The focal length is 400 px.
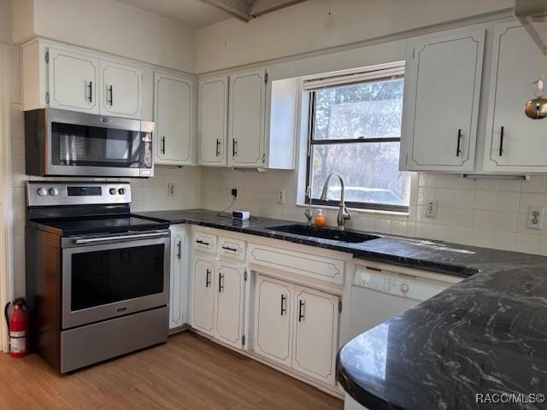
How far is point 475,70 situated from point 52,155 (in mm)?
2593

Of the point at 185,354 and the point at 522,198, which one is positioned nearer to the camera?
the point at 522,198

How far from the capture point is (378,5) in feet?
8.03

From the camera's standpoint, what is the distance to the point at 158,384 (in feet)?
8.27

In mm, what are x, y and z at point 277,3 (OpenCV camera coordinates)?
(26, -1382, 2752)

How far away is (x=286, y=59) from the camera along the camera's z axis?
2990 mm

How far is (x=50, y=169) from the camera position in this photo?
2.63 metres

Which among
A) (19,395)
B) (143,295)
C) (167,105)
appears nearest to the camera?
(19,395)

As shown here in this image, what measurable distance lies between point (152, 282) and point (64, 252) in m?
0.69

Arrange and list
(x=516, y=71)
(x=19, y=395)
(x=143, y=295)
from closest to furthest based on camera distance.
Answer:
(x=516, y=71) < (x=19, y=395) < (x=143, y=295)

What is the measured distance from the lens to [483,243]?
234 centimetres

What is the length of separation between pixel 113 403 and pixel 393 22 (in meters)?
2.76

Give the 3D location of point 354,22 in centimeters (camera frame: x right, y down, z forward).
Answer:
(51, -116, 255)

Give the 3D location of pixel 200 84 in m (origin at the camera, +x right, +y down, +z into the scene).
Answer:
(-0.66, -1.09, 3.63)

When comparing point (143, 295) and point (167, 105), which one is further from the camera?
point (167, 105)

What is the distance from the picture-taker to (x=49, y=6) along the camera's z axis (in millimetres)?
2637

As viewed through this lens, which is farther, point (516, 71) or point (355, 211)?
point (355, 211)

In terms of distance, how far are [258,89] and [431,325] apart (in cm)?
253

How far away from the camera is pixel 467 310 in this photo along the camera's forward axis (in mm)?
1166

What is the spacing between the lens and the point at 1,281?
286 cm

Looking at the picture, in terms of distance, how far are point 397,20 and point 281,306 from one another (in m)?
1.91

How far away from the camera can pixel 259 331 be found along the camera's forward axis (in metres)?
2.80

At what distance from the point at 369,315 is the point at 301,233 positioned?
3.48ft
